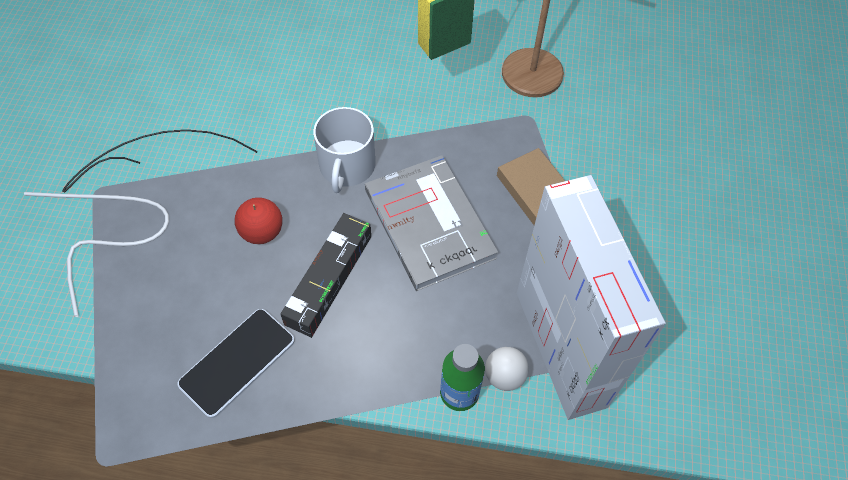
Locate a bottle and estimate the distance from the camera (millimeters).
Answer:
[462, 378], 926 millimeters

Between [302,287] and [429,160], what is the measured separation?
0.287 metres

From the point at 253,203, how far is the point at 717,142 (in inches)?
28.75

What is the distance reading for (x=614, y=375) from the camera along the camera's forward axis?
890 mm

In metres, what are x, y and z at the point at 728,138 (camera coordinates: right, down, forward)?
(0.487, -0.162, 1.244)

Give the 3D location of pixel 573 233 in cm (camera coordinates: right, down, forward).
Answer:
(16.1, -0.7, 83.5)

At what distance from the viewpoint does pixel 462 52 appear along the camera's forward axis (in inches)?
52.33

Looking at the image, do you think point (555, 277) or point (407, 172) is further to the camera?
point (407, 172)

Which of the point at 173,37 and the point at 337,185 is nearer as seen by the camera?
the point at 337,185

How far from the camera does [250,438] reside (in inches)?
63.43

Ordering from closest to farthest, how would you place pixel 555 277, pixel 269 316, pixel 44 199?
pixel 555 277 → pixel 269 316 → pixel 44 199

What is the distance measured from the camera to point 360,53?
1.325 metres

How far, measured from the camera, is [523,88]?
4.173 ft

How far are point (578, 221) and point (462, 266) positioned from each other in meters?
0.283

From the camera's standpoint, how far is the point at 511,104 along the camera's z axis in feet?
4.175

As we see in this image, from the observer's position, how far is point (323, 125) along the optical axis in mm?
1167

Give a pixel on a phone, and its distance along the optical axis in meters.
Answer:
(235, 363), 1.030 meters

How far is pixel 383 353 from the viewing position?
104.9 cm

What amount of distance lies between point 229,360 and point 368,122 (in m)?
0.397
